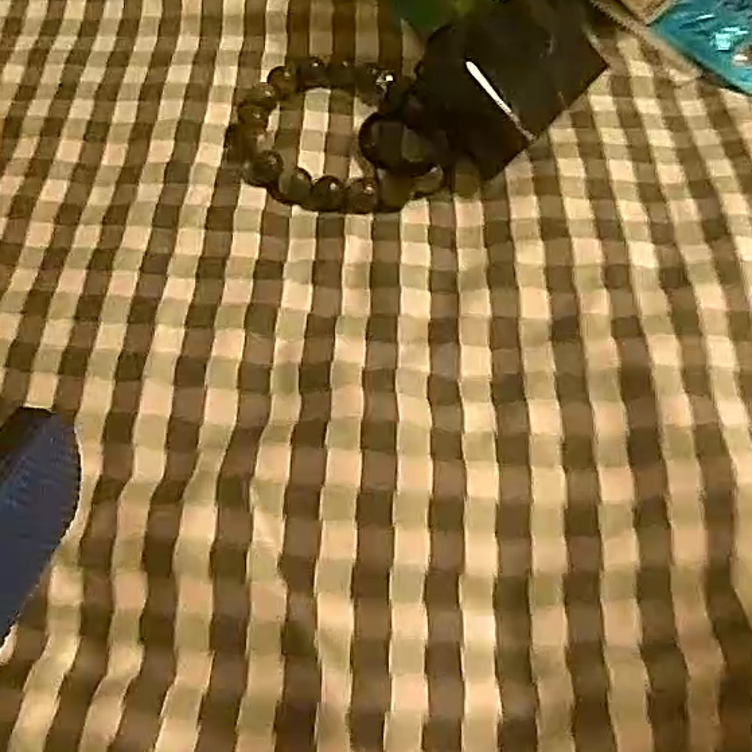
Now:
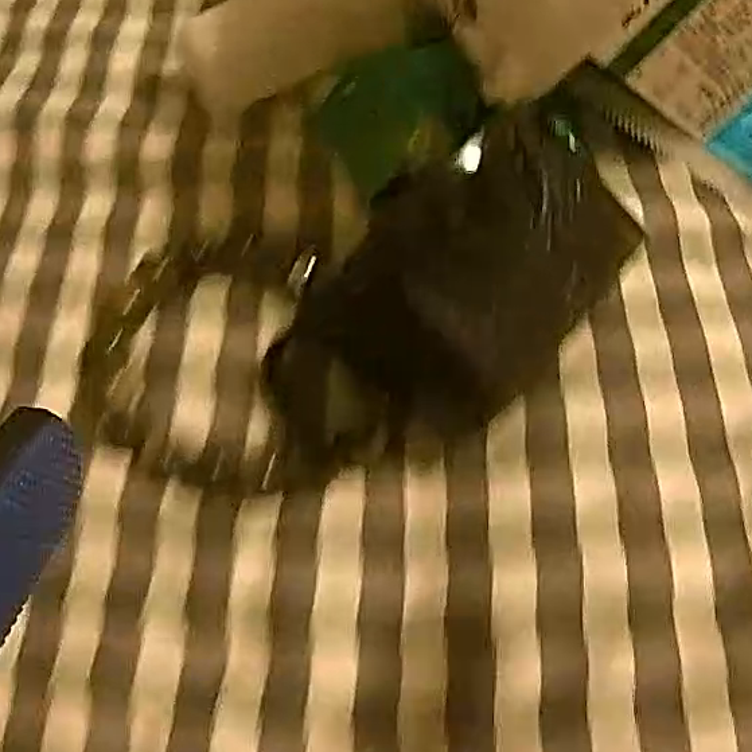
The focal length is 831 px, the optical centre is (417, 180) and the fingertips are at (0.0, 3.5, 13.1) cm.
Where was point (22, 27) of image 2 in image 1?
out of view
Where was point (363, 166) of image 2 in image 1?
[421, 21]
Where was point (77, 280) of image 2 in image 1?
[220, 86]
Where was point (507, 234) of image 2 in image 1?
[528, 41]
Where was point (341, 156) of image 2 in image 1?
[404, 18]
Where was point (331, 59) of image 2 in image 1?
out of view
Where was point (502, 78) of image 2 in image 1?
out of view
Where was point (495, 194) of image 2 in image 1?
[518, 20]
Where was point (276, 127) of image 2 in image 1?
[357, 0]
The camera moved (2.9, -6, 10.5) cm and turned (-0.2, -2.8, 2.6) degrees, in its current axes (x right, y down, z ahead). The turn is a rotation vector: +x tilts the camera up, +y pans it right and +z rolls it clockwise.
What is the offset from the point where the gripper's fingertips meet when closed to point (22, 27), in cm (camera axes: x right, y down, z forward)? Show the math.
Match in image 1: out of view, so can't triangulate
Estimated depth ≈ 26.8 cm
Right of the camera ≈ -14.0 cm
Down from the camera ≈ -5.4 cm
Offset = (right, down, depth) - fingertips = (-14.0, -5.4, 26.8) - (0.0, 3.5, 13.1) = (-14.0, -8.9, 13.7) cm
If I closed now, would that point be between the fingertips? no
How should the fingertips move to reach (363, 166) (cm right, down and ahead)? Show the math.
Match in image 1: (421, 21)
Lens distortion: small
Corrected for the turn = (421, 21) rotated by (0.2, 2.8, -2.6) degrees = (454, 17)
Disparity in y = 17 - 166 = -149 px
Pixels from centre = 17 - 180 = -163 px
Depth = (focal length × move down - pixels from centre × move ahead) / disparity = (831 × (-6) - (-163) × 10.5) / (-149) = (-4986 - (-1711.5)) / (-149) = -3274.5 / (-149) = 22.0 cm
Right of the camera = (x - centre x) × depth / focal length = (363 - 417) × 22.0 / 831 = -1.4 cm
Down from the camera = (y - centre y) × depth / focal length = (166 - 180) × 22.0 / 831 = -0.4 cm
Offset = (right, down, depth) - fingertips = (-1.4, -0.4, 22.0) - (0.0, 3.5, 13.1) = (-1.4, -3.9, 8.9) cm
If I closed now, would that point be between the fingertips? no
